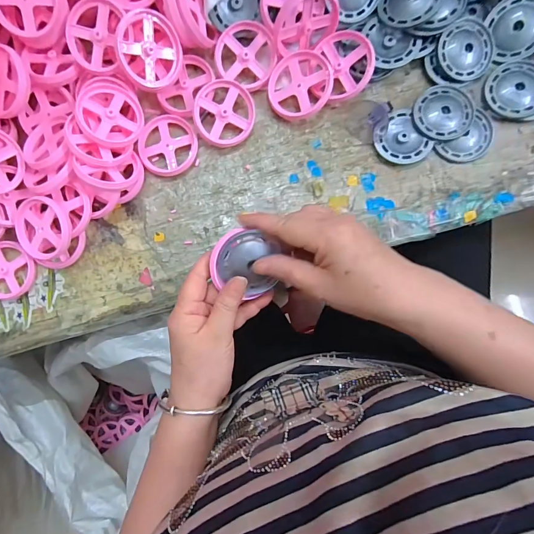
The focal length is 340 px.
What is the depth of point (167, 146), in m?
0.366
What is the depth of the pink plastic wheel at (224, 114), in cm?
35.9
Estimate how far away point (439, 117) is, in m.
0.338
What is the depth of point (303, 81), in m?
0.340
